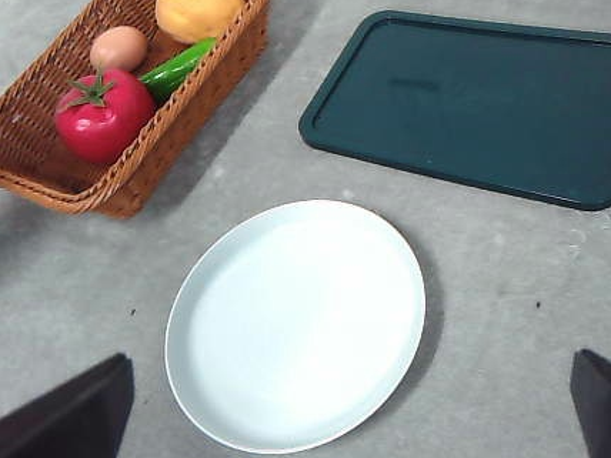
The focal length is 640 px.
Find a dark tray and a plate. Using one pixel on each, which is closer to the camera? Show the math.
Dark tray: at (491, 104), depth ≈ 51.1 cm
Plate: at (296, 324), depth ≈ 44.7 cm
Compare the depths: 44.7 < 51.1
Closer: plate
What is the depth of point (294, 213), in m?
0.49
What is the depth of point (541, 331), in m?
0.40
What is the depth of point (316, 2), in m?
0.65
